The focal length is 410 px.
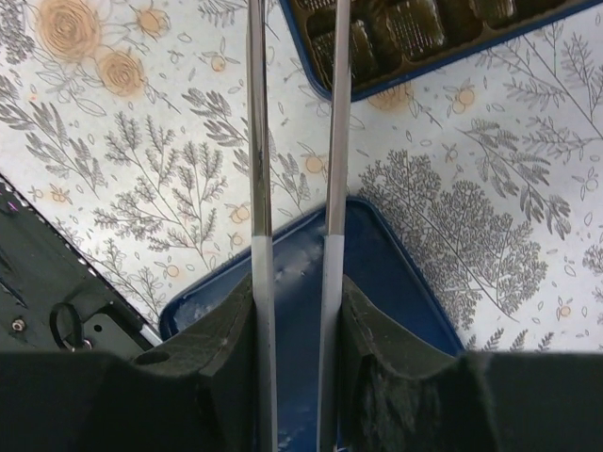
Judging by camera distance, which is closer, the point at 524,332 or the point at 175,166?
the point at 175,166

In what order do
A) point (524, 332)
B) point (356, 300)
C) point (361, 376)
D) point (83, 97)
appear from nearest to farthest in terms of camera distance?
point (361, 376), point (356, 300), point (83, 97), point (524, 332)

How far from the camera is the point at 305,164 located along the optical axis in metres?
0.275

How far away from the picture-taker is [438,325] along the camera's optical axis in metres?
0.302

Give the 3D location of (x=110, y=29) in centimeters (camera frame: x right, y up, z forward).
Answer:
(-12.1, 12.4, 25.7)

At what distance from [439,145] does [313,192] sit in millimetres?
89

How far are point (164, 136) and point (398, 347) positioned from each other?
239 mm

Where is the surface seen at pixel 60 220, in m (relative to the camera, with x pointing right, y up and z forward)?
(-0.173, 0.004, 0.291)

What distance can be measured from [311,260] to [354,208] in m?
0.048

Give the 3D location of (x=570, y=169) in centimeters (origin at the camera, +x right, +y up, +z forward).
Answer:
(17.9, 3.7, 27.0)

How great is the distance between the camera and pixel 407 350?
0.254 ft

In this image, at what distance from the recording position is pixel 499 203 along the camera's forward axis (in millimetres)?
278

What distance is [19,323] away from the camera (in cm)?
30.8

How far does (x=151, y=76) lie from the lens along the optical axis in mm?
264

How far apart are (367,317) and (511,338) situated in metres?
0.258

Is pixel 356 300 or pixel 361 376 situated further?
pixel 356 300

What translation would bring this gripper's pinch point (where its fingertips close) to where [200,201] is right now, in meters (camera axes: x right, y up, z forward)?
(-0.069, 0.037, 0.135)

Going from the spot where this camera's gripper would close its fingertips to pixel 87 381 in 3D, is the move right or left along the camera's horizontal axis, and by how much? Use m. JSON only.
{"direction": "left", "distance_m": 0.016}

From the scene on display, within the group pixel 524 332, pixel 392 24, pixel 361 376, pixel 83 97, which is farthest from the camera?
pixel 524 332

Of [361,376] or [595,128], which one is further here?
[595,128]

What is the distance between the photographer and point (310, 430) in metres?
0.329

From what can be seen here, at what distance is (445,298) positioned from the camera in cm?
29.8

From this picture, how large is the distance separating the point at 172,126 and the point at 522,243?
25.3 cm

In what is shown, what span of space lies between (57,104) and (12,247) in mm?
111

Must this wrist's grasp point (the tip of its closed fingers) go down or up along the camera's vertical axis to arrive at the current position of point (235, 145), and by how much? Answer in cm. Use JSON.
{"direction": "up", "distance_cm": 7.4}

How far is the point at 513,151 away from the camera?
0.268 m

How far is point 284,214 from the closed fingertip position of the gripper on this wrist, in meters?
0.139
